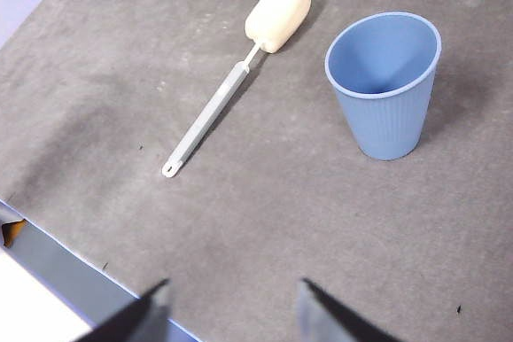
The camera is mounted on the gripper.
Would you say the cup is left or right of the gripper? Tell me briefly.
Answer: Hmm, right.
How much farther forward along the gripper's axis is the cup than the fingertips, in cm? Tell me briefly.
Answer: Around 27.1 cm to go.
